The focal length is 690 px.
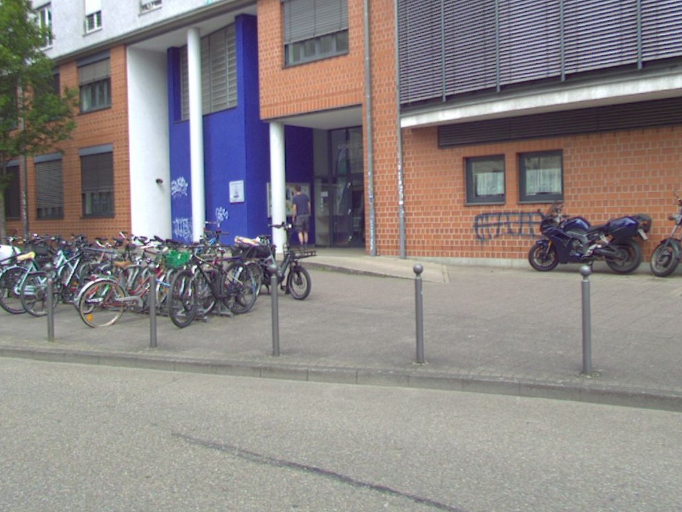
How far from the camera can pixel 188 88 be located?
838 inches

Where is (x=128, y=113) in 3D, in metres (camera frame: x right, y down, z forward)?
(-7.33, -4.74, 23.50)

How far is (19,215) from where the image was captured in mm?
29207

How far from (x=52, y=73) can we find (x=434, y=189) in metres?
15.8

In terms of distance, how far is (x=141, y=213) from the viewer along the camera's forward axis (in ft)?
78.7

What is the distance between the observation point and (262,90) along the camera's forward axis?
18856 mm

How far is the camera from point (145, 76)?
944 inches

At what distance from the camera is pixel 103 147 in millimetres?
24330

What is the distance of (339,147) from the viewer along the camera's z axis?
2247 centimetres

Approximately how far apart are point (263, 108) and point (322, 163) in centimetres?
357

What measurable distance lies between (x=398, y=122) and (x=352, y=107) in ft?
5.56

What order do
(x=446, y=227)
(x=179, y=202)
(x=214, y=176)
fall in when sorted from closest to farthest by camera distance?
(x=446, y=227)
(x=214, y=176)
(x=179, y=202)

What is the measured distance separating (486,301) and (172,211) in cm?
1622

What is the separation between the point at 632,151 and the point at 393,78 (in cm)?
568

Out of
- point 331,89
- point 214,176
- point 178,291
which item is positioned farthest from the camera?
point 214,176

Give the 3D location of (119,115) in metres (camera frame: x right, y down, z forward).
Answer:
(-7.62, -4.68, 23.51)

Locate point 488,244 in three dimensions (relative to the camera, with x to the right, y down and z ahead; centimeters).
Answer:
(310, -25, 1473)

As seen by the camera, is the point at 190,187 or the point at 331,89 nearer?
the point at 331,89

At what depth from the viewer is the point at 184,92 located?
23.9 m

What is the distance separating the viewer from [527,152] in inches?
556

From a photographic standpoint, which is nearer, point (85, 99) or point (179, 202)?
point (179, 202)

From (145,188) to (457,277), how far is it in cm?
1451

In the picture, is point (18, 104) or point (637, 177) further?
point (18, 104)
